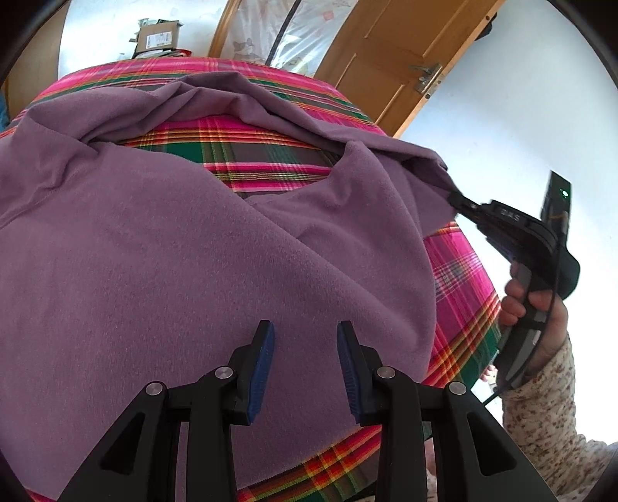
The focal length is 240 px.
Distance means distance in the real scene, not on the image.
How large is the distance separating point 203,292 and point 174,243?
35 mm

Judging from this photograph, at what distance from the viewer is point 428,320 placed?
161mm

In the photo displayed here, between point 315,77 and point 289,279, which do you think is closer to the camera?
point 289,279

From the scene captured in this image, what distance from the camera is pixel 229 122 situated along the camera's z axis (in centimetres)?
22.2

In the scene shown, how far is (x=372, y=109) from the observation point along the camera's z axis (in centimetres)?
98.3

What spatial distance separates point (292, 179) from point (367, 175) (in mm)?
67

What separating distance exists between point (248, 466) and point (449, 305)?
0.225 metres

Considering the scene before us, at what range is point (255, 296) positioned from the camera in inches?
5.16

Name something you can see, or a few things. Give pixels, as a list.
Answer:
- flowered sleeve (548, 416)
- cardboard box (156, 37)
- wooden door (390, 58)

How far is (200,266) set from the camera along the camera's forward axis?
126 millimetres

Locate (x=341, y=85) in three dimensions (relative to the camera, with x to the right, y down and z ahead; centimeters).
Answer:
(20.4, -110.6, 114.8)

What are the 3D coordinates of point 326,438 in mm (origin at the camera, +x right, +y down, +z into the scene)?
(10, 94, 105)

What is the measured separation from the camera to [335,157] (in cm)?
26.2

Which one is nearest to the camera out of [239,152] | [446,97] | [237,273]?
[237,273]

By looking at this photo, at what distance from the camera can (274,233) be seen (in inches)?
5.76

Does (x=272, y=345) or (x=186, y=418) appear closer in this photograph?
(x=186, y=418)

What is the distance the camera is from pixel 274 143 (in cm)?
23.0

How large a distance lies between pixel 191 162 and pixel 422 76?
3.478 feet
